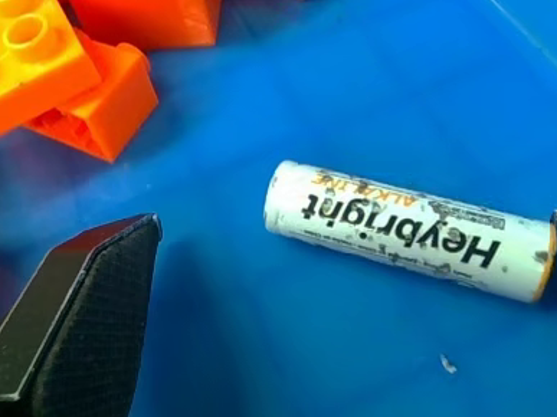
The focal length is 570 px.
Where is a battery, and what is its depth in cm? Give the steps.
Position in the image: (492, 252)
Edge pixels: (267, 198), (551, 265)
Span in the image = sqrt((551 - 267)^2 + (265 - 198)^2) = 292 px
Physical span: about 4.9 cm
Distance = focal length * physical span / span in the image = 570 * 4.9 / 292 = 9.6 cm
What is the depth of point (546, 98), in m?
0.118
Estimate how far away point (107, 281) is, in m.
0.077
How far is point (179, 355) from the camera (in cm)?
9.8
